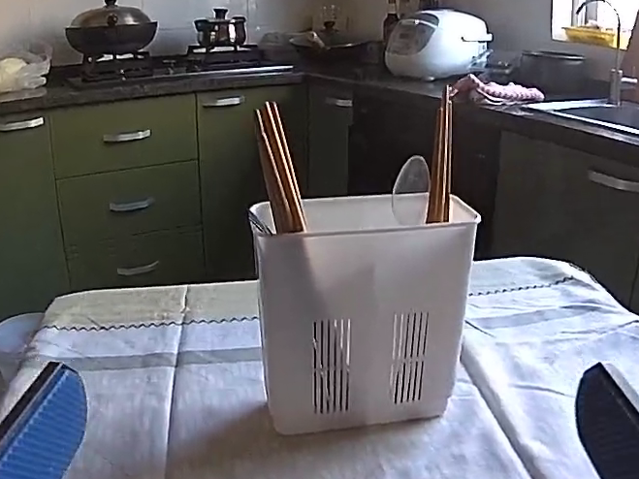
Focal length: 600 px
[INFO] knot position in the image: Not in frame
[INFO] the white holder seen at (367, 311) est. width: 13.5 cm
